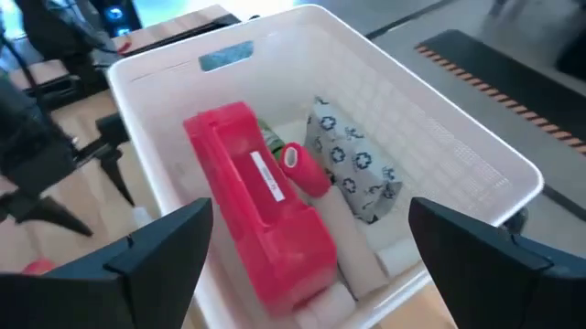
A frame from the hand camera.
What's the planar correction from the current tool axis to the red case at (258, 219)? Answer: left by 1.6 in, down by 3.5 in
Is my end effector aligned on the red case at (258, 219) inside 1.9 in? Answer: no
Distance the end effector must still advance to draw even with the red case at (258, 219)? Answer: 5.7 in
